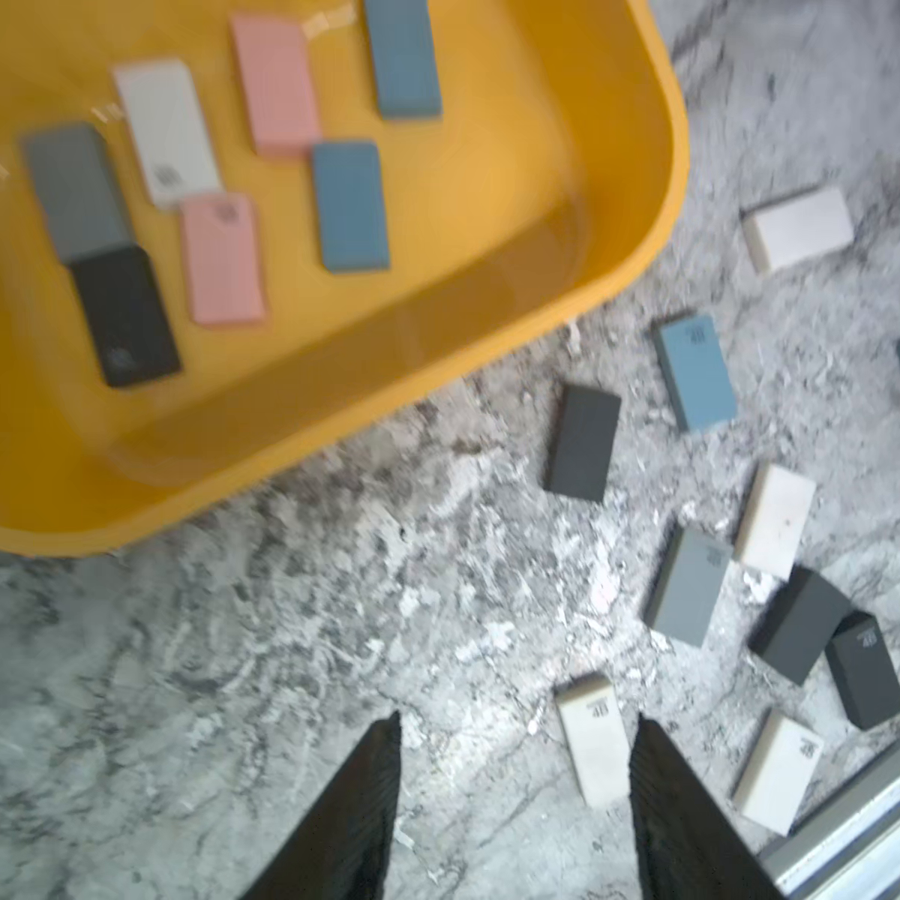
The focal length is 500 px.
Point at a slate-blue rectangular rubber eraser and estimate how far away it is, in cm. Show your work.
Position in the image: (343, 160)
Edge pixels: (317, 210), (384, 202)
Span in pixels = sqrt((384 - 317)**2 + (210 - 202)**2) = 67 px
Physical span ~ 2.5 cm
Distance = focal length * physical span / span in pixels = 500 * 2.5 / 67 = 18.7 cm
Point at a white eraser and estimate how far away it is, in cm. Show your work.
Position in the image: (798, 229)
Edge pixels: (748, 246), (849, 212)
Span in pixels = sqrt((849 - 748)**2 + (246 - 212)**2) = 107 px
Physical span ~ 4.8 cm
Distance = focal length * physical span / span in pixels = 500 * 4.8 / 107 = 22.4 cm
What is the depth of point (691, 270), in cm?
22.2
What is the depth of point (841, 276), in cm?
23.2
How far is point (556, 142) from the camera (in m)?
0.211
